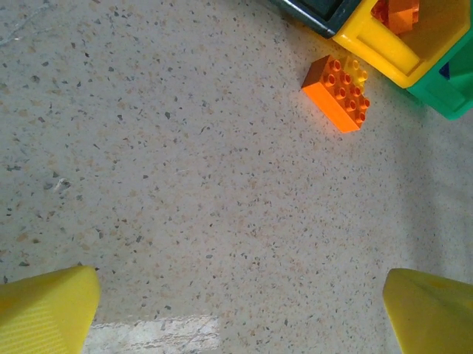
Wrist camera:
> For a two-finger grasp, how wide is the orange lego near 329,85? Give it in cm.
6.3 centimetres
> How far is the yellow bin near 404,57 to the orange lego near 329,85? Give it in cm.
9.2 centimetres
